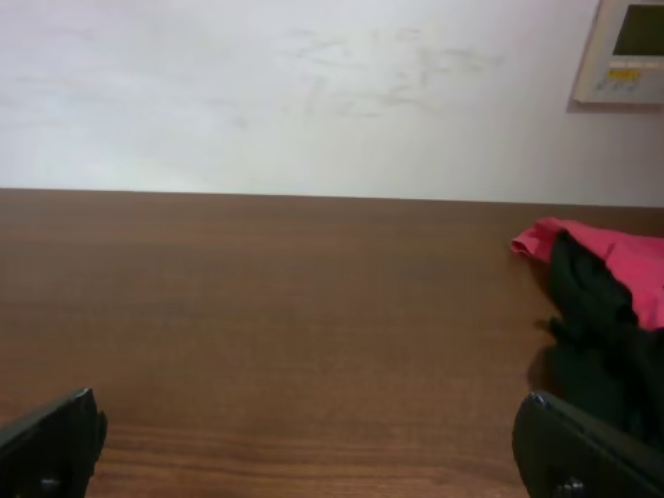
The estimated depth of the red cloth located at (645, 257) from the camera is 0.402 m.
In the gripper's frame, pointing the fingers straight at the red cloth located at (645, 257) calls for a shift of 0.304 m to the right and 0.104 m down.
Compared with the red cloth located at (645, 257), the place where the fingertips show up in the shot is lower.
